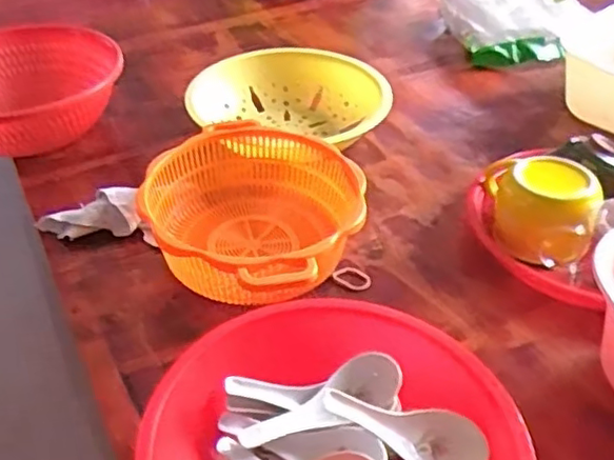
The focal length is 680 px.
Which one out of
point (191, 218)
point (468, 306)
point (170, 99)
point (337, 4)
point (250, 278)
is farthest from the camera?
point (337, 4)

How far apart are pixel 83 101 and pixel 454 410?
551mm

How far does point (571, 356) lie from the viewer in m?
0.60

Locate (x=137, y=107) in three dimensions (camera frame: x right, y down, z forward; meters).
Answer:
(-0.243, -0.175, 0.953)

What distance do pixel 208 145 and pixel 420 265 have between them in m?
0.26

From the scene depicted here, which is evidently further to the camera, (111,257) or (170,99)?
(170,99)

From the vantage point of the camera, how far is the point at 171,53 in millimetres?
1058

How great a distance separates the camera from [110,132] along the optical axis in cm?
90.6

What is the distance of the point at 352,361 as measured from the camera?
0.52m

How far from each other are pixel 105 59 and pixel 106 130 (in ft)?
0.32

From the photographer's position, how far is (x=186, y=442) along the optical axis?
493 millimetres

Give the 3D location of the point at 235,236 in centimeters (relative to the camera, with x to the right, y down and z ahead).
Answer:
(-7.8, 0.7, 72.6)

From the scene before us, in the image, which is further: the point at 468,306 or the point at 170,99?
the point at 170,99

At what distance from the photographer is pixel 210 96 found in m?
0.92

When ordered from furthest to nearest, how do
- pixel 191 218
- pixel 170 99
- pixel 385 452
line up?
1. pixel 170 99
2. pixel 191 218
3. pixel 385 452

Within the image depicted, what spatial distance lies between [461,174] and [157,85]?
46.7 cm

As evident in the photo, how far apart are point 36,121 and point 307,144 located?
324 mm

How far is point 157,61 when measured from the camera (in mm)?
1041

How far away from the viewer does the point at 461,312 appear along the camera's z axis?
0.65 metres

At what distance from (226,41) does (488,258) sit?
65.0 cm

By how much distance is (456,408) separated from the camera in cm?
49.1

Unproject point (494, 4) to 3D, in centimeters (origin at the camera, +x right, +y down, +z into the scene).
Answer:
(29.4, -35.5, 108.4)

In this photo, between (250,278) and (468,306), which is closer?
(250,278)
